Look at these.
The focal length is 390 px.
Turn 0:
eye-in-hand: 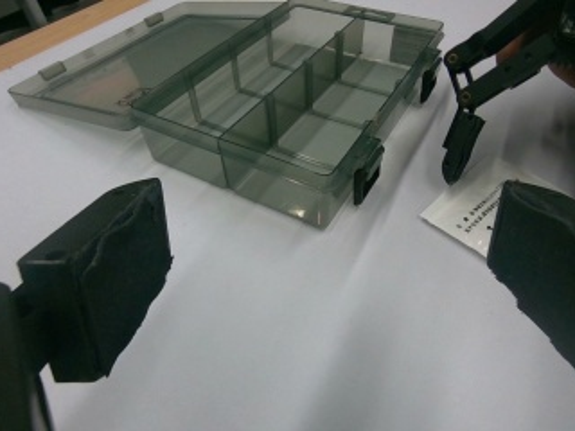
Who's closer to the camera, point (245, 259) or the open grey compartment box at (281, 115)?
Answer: point (245, 259)
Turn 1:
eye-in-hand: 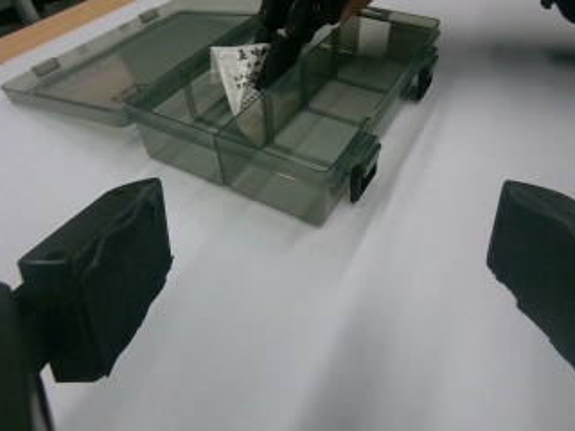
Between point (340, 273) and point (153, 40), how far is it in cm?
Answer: 30.3
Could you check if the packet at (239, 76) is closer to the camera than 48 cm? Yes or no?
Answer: Yes
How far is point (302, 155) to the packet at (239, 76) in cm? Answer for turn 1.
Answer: 7.1
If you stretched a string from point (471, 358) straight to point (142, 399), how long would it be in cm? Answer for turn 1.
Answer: 13.5
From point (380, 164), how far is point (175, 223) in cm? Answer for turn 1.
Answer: 12.9
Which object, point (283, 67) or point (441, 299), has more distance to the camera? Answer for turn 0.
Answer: point (283, 67)
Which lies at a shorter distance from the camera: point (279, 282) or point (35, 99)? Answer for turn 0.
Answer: point (279, 282)
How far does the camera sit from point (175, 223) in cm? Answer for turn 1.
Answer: 21.8
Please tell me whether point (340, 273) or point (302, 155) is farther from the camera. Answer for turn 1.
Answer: point (302, 155)
